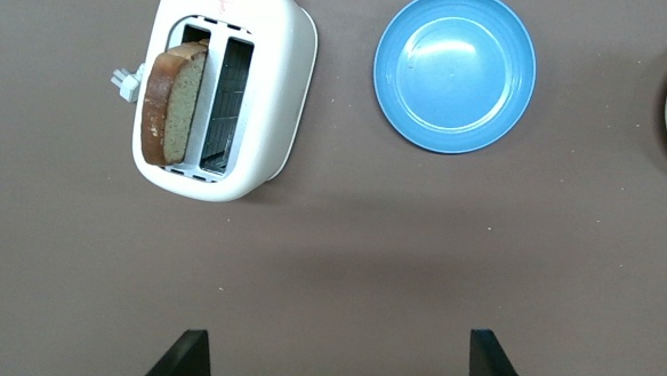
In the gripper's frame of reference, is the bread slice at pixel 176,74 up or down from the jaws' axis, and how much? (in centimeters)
12.3 up
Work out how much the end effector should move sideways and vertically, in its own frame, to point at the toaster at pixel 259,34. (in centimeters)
9.0 left and 16.6 up
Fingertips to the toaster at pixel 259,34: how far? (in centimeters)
31.7
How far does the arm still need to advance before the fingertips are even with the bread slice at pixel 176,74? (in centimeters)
20.4
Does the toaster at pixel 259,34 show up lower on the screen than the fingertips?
no
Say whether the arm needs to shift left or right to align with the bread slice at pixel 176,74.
left
